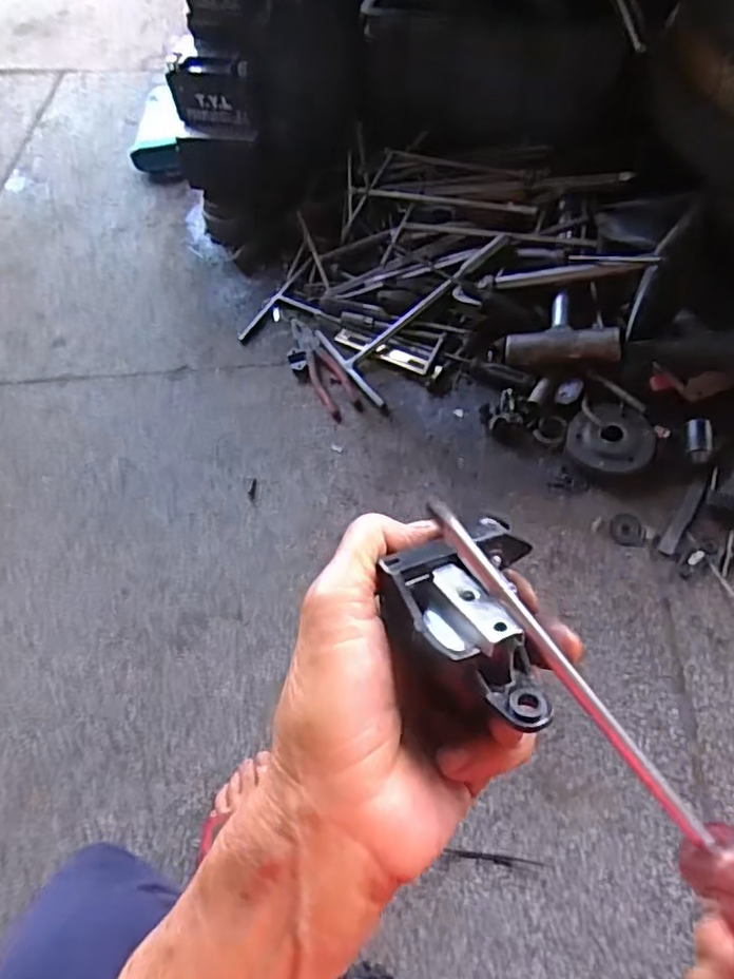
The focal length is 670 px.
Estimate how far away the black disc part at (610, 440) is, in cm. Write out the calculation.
Edge pixels: (564, 440), (657, 440)
Actual size ≈ 11.5 cm
Apparent size = 657 - 564 = 93 px
Distance from the camera = focal length × actual size / apparent size = 670 × 11.5 / 93 = 82.8 cm
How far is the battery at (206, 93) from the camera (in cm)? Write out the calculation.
Edge pixels: (172, 97), (254, 97)
Actual size ≈ 13.0 cm
Apparent size = 254 - 172 = 82 px
Distance from the camera = focal length × actual size / apparent size = 670 × 13.0 / 82 = 106.2 cm
